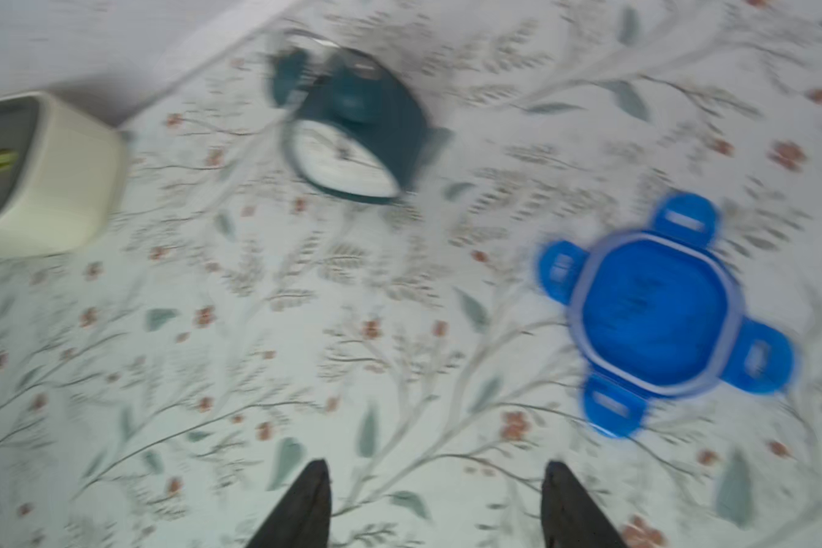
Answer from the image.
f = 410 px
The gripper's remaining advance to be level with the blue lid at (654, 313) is one hundred thirty-one millimetres.
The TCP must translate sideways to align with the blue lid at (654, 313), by one hundred twenty-one millimetres to the right.
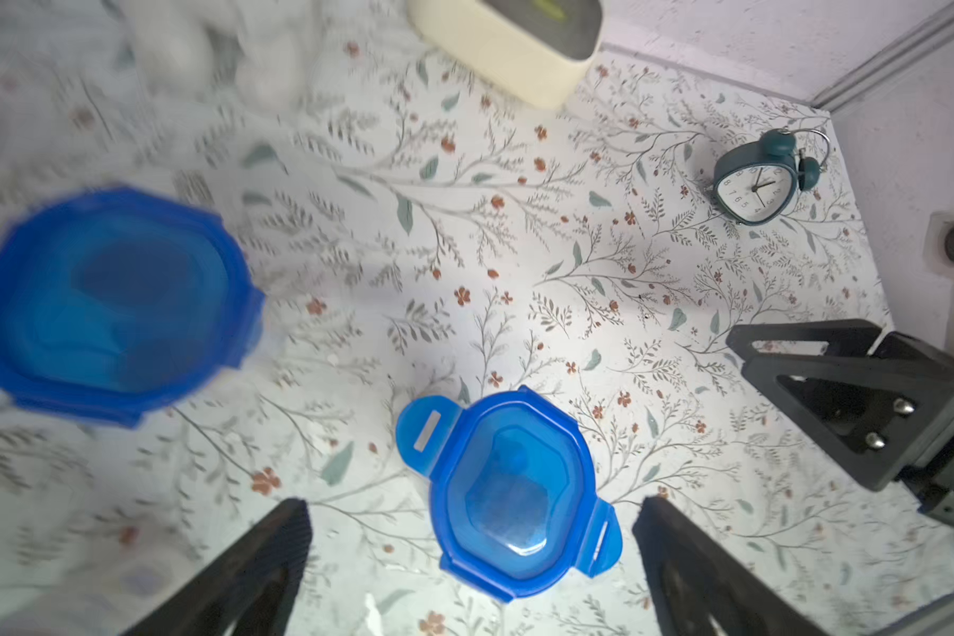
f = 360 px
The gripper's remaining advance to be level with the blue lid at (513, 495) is fifty-seven millimetres.
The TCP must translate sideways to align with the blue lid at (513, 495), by fourteen millimetres to the right.
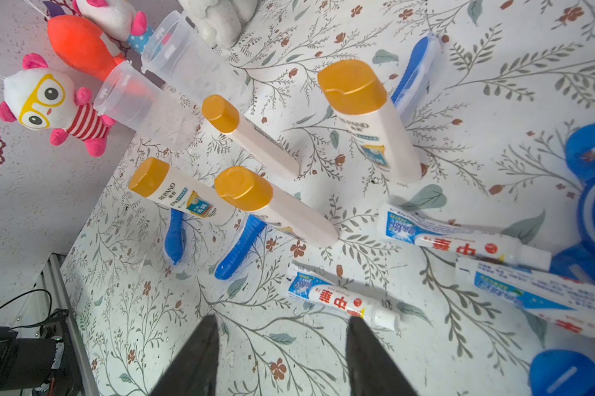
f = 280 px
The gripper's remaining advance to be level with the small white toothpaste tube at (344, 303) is eighty-five millimetres.
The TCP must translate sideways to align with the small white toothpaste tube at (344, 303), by forty-six millimetres to the right.
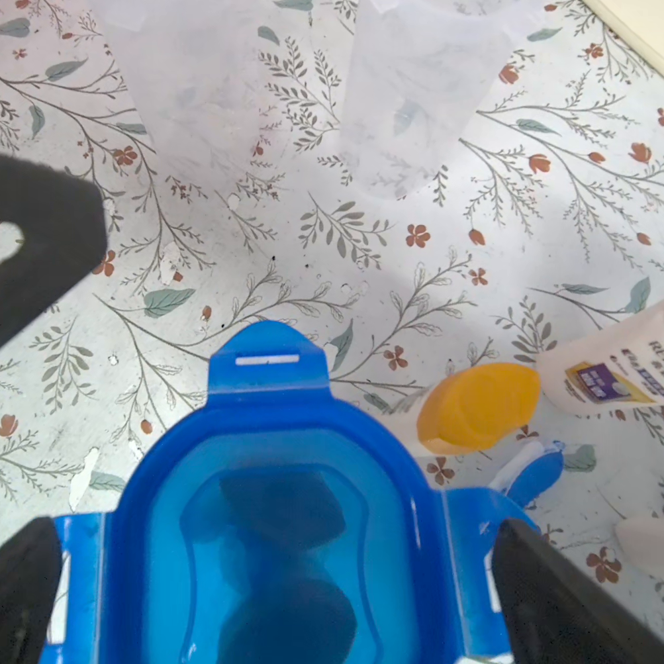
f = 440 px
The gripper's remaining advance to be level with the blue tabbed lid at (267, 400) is twenty-nine millimetres.
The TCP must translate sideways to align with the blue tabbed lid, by four millimetres to the left.
